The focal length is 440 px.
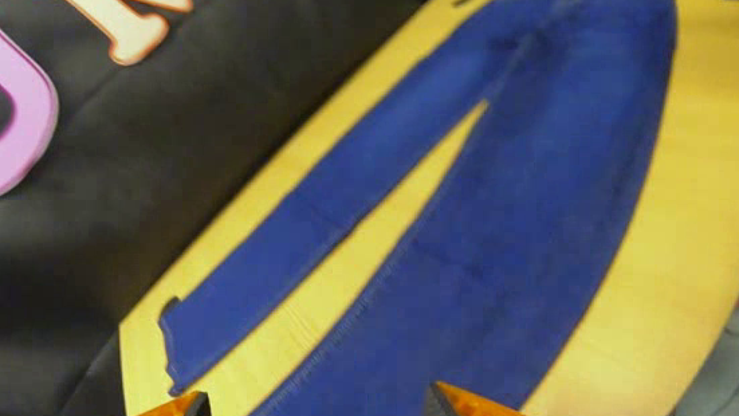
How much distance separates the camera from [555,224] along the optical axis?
0.312 meters

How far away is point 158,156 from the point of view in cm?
66.3

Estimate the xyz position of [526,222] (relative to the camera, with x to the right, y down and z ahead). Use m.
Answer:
(0.129, 0.012, 0.334)

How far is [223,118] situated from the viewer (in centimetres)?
71.8

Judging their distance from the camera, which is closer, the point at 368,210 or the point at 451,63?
the point at 368,210

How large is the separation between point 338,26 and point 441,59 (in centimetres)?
28.1

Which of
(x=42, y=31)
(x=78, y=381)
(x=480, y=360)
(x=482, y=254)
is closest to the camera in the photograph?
(x=480, y=360)

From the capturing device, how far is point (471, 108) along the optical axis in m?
0.505

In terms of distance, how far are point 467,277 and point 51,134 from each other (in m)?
0.643

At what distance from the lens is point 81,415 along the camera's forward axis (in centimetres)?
62.6

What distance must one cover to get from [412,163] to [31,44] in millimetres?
631

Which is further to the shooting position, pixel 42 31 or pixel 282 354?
pixel 42 31

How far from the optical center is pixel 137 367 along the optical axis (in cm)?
54.8

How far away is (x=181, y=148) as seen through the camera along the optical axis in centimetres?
68.4

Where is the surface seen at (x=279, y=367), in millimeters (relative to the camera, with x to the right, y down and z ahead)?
(-84, 175, 383)

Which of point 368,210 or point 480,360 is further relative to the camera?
point 368,210

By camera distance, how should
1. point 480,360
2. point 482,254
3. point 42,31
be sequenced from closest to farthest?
point 480,360 → point 482,254 → point 42,31

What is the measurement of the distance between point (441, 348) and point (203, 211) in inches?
22.87

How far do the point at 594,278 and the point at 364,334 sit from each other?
0.640ft

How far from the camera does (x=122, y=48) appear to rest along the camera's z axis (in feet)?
1.899

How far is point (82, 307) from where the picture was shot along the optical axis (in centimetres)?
63.7

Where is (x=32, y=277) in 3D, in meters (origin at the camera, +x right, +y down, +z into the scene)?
(-0.574, 0.134, 0.562)

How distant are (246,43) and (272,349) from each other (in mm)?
604
